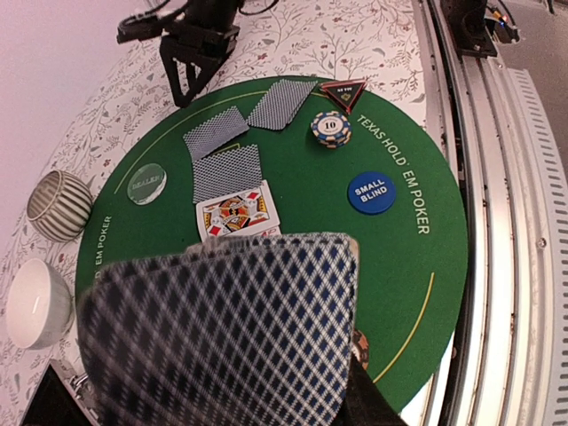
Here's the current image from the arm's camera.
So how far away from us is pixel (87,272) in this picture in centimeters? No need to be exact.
That's 34cm.
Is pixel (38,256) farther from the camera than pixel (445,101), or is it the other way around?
Pixel (38,256), I'd say.
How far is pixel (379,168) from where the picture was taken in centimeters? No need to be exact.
Roughly 30cm from the viewpoint.
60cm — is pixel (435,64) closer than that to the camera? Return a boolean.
True
